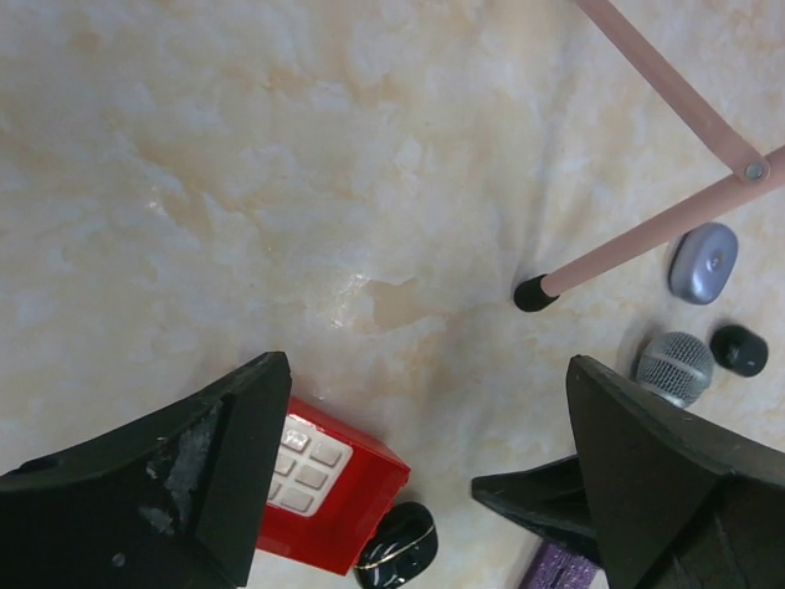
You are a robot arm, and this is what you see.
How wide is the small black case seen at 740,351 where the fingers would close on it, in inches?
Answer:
Around 1.4 in across.
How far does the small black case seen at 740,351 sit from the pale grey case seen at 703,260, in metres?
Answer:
roughly 0.106 m
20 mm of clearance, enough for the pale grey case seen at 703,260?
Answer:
No
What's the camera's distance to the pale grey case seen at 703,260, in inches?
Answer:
It's about 15.3 in away.
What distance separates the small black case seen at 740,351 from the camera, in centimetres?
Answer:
About 44.2 cm.
